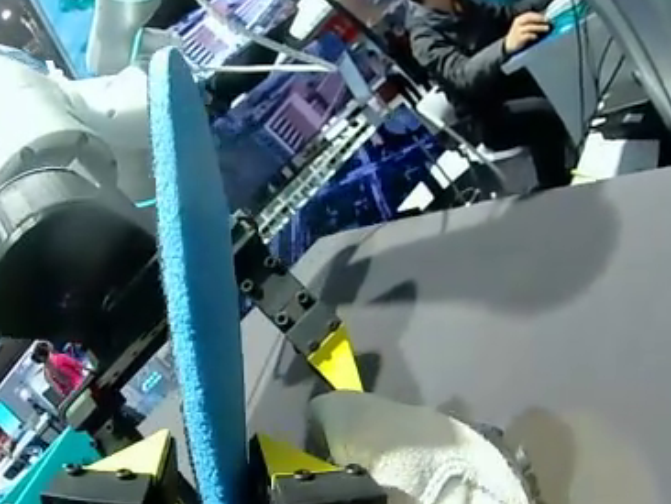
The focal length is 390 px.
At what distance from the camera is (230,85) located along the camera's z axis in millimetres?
2468

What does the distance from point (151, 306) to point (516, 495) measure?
164mm

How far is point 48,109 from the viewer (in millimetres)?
175

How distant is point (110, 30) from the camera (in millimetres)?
419

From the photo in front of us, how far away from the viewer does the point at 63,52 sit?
3569 millimetres

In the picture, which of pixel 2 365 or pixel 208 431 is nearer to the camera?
pixel 208 431

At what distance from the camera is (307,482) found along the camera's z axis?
0.077m

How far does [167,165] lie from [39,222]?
5.7cm

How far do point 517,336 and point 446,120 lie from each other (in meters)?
1.519

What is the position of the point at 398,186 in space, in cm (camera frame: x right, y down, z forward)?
(44.5, -44.9, 262.5)

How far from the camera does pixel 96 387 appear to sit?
0.153 metres

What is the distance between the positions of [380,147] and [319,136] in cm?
41.7

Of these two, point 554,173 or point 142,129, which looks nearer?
point 142,129

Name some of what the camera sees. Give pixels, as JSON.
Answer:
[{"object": "insole", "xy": [189, 279]}]

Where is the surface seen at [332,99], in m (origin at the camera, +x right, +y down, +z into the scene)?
(0.027, -1.064, 2.597)

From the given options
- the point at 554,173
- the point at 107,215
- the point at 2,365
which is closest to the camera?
the point at 107,215

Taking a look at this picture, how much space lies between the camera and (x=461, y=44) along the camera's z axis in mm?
1193

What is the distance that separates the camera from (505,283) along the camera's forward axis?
290 mm
